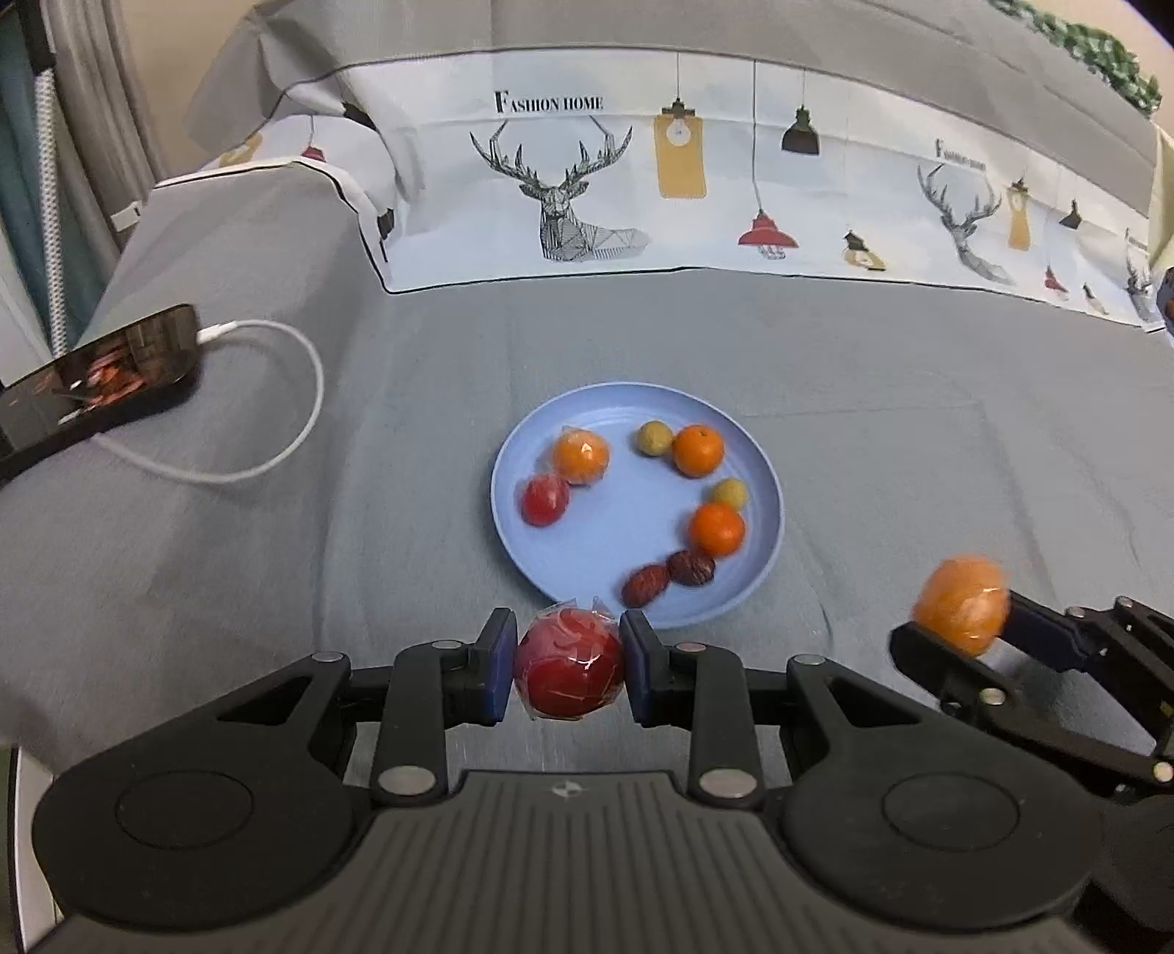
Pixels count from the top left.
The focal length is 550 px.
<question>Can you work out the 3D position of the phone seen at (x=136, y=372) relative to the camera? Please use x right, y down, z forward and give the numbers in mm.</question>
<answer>(-234, -62, 219)</answer>
